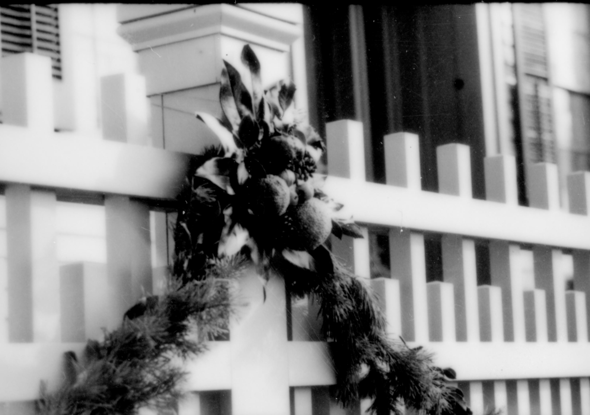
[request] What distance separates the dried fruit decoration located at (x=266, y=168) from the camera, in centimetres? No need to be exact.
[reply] 188
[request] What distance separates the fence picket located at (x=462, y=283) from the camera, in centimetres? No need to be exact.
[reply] 228
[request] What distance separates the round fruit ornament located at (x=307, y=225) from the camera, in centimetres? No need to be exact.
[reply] 190
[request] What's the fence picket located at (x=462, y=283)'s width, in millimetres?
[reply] 56
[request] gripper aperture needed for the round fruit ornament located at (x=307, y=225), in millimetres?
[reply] 72
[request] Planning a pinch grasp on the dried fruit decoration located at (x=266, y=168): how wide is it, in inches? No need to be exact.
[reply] 8
